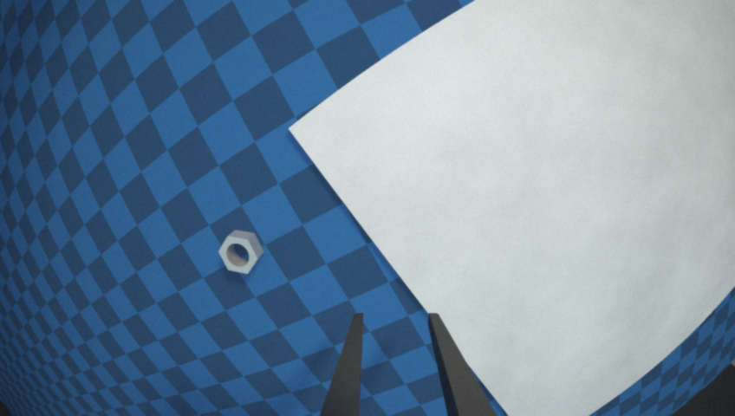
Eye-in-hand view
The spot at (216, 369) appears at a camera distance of 7in.
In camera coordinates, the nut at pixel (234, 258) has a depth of 6in.
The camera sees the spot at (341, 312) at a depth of 6in.
